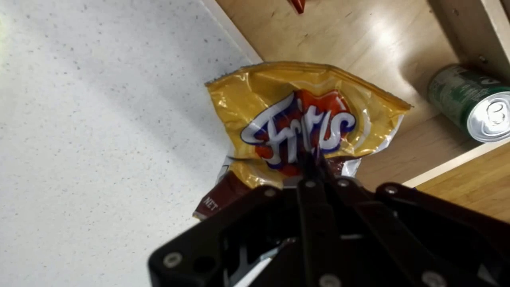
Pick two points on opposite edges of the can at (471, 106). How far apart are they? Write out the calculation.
Real size ≈ 6.6 cm
Endpoints: (460, 128), (488, 75)
Size in pixels = √((488 - 460)² + (128 - 75)²) = 60 px
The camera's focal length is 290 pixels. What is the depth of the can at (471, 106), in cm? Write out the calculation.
Depth = focal length · real size / size in pixels = 290 · 6.6 / 60 = 31.9 cm
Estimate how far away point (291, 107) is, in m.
0.16
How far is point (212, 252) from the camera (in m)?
0.09
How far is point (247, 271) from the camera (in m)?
0.11
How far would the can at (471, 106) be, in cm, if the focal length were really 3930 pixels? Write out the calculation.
Depth = focal length · real size / size in pixels = 3930 · 6.6 / 60 = 432.3 cm
